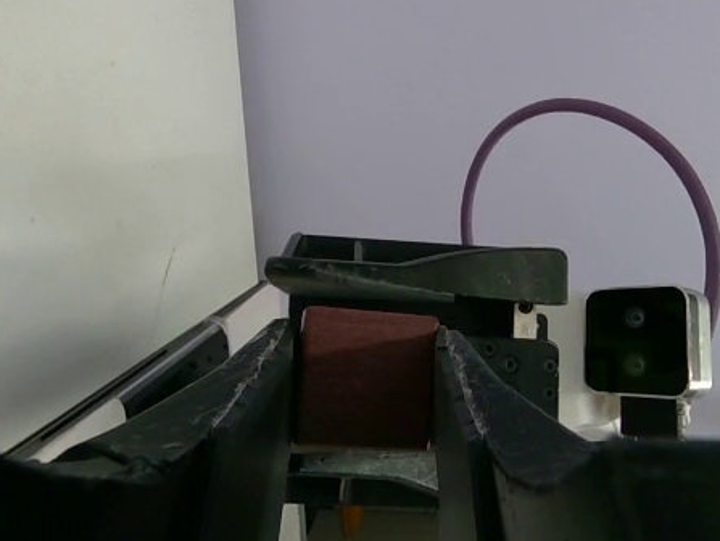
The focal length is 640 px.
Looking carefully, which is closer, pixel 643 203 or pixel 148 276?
pixel 148 276

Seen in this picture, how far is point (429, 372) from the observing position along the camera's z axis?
5.53 inches

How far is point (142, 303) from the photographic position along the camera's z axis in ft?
1.83

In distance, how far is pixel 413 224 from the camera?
2.704 feet

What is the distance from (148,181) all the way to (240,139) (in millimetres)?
231

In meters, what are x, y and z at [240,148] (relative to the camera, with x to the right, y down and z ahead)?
(-0.145, -0.149, 0.783)

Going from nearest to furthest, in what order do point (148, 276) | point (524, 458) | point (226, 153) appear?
point (524, 458), point (148, 276), point (226, 153)

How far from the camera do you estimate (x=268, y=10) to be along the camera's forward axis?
0.80m

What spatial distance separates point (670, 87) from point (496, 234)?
26.9 cm

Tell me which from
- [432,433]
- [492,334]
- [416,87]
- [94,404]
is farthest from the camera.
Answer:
[416,87]

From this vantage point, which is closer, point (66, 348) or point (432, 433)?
point (432, 433)

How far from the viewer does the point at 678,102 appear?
732mm

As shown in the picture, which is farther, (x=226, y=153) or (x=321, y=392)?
(x=226, y=153)

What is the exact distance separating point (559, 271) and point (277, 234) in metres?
0.67

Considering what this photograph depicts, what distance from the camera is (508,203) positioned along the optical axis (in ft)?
2.60

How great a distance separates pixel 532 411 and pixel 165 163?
560 mm

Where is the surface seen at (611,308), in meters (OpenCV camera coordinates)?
(0.099, 0.015, 0.245)

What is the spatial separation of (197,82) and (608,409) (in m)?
0.56

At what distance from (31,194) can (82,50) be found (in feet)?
0.42

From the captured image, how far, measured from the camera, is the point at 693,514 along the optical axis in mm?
31

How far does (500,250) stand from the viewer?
21.4 cm

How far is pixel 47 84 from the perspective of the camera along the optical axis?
44.0cm

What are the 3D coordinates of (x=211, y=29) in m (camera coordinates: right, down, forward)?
(-0.163, -0.266, 0.702)
